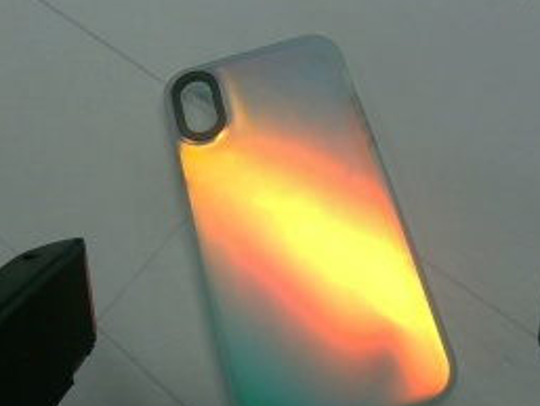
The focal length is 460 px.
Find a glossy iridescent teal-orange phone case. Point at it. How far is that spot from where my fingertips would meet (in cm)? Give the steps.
Where the fingertips would meet: at (308, 257), depth ≈ 11.2 cm
Glossy iridescent teal-orange phone case: at (333, 346), depth ≈ 16.0 cm
Ahead = object depth - fingertip depth = 16.0 - 11.2 = 4.8 cm
Right of the fingertips ≈ 1.2 cm
Down from the fingertips ≈ 3.4 cm
Distance = √(ahead² + right² + down²) = √(4.8² + 1.2² + 3.4²) = 6.0 cm
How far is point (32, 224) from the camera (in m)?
0.18
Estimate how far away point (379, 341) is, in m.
0.16
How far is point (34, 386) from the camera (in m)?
0.07
